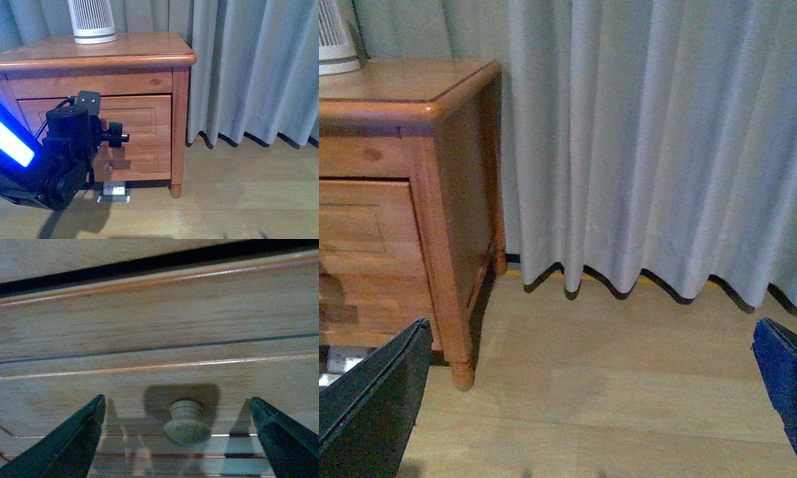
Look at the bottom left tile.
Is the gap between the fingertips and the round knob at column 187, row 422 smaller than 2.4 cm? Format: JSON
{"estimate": true}
